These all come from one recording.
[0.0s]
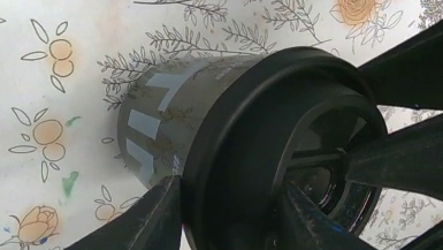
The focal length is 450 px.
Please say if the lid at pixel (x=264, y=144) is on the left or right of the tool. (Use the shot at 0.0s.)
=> Going by the photo, right.
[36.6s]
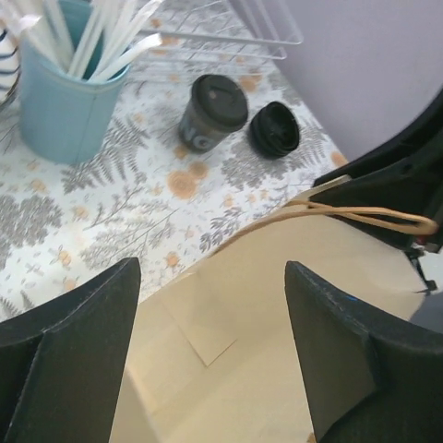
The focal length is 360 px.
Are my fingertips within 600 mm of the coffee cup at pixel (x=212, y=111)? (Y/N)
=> Y
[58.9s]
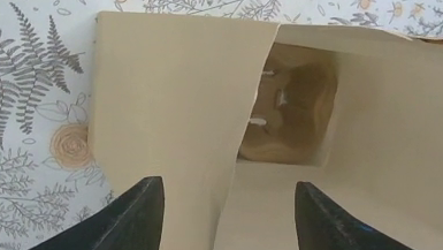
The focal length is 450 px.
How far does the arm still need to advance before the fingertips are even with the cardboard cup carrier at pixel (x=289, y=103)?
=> The cardboard cup carrier at pixel (x=289, y=103) is 225 mm ahead.
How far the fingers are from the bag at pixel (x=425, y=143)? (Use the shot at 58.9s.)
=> Close to 232 mm.
